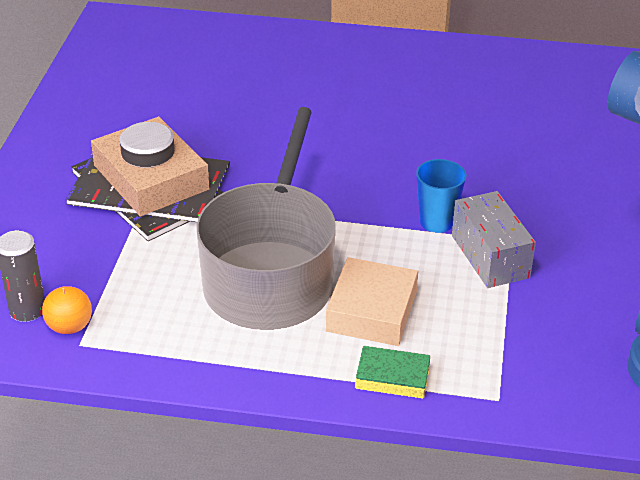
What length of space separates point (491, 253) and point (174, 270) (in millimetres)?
476

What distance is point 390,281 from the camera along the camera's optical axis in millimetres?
1801

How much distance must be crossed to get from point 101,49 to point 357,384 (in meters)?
0.991

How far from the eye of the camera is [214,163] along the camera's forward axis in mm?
2052

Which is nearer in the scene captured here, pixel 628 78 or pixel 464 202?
pixel 628 78

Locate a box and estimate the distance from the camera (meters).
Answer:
(372, 301), 1.768 meters

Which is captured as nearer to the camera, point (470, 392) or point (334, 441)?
point (470, 392)

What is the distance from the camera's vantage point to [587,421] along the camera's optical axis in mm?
1658

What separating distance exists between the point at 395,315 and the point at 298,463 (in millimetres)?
1042

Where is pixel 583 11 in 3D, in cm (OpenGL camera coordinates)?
(89.3, 77.4, -420.9)

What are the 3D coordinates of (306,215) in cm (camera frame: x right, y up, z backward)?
(-2.0, 3.7, -187.1)

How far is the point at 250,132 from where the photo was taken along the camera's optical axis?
215.9 centimetres

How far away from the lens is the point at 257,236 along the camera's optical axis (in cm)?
191.8

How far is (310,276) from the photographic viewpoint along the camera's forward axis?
5.731ft

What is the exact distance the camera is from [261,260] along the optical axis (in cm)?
189.4

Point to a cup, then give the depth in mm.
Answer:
[439,193], 1891 mm

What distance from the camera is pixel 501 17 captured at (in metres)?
4.174

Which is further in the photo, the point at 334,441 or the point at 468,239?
the point at 334,441

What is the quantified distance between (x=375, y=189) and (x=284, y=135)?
0.214 metres
